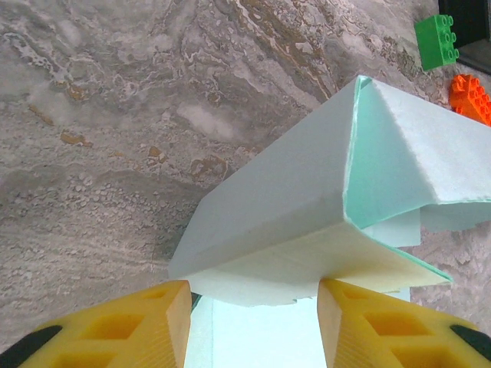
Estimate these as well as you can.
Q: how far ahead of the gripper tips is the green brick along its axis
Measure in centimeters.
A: approximately 25.5 cm
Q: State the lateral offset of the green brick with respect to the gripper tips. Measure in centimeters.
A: right by 17.6 cm
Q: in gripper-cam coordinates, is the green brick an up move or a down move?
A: up
